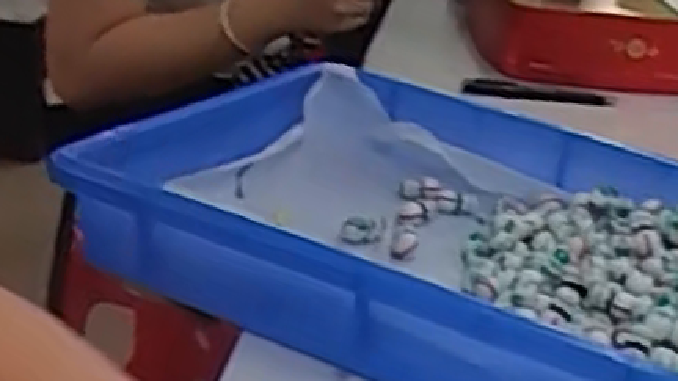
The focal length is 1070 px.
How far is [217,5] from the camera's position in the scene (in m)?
1.075

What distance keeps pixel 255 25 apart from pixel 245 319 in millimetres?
643

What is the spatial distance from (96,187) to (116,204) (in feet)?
0.041

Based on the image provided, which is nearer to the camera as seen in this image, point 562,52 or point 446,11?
point 562,52

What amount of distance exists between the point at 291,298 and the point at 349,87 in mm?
248

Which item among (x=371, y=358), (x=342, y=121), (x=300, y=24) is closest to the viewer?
(x=371, y=358)

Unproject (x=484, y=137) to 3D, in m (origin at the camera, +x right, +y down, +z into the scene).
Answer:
(0.093, -0.034, 0.677)

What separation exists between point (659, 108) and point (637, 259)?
0.408 meters

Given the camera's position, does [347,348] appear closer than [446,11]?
Yes

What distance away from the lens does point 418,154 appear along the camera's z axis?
2.250ft

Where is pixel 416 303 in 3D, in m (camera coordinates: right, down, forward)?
(0.033, 0.048, 0.446)

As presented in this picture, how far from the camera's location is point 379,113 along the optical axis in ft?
2.282

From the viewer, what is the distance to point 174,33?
108.4cm

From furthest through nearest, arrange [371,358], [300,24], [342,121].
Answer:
[300,24] > [342,121] > [371,358]

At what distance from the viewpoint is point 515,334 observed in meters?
0.417

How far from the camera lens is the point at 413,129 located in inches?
26.83

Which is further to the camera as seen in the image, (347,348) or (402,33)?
(402,33)

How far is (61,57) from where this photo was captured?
109.5 cm

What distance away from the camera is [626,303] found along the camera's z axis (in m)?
0.517

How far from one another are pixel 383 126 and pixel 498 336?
29.4cm

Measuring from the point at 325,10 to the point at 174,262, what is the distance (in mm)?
556

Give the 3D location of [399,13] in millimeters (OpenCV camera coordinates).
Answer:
(61, -176, 1068)

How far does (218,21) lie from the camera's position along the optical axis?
107.2 cm
